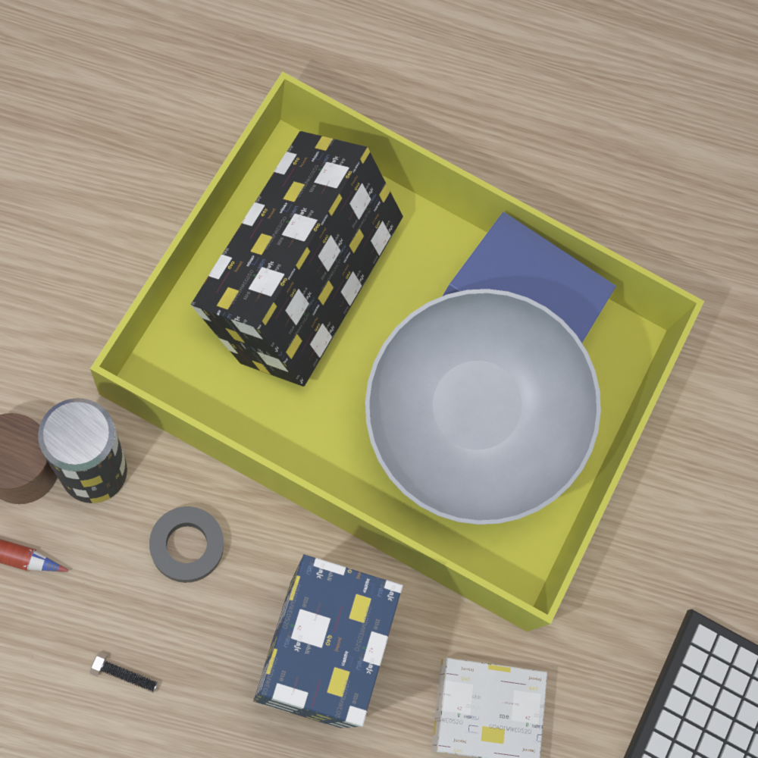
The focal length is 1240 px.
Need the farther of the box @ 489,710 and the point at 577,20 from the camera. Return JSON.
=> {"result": "point at 577,20"}
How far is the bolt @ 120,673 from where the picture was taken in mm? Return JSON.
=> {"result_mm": 945}
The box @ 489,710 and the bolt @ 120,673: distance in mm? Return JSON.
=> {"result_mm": 285}
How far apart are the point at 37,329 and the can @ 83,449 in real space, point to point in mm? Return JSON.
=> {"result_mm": 197}
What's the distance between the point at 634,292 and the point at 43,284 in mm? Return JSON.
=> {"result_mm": 501}
